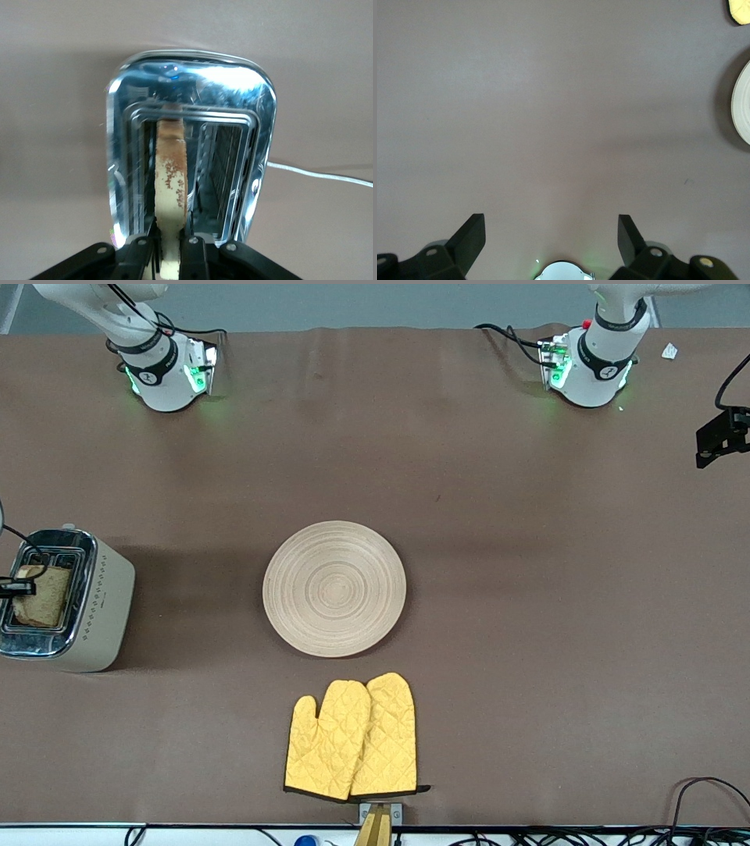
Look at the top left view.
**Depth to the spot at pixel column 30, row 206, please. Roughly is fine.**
Around 0.44 m

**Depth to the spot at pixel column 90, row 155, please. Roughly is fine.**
Around 0.40 m

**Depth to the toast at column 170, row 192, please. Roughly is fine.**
Around 0.13 m

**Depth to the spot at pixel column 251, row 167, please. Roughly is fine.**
Around 0.22 m

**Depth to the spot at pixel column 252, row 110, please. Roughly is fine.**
Around 0.19 m

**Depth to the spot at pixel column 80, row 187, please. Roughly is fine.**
Around 0.43 m

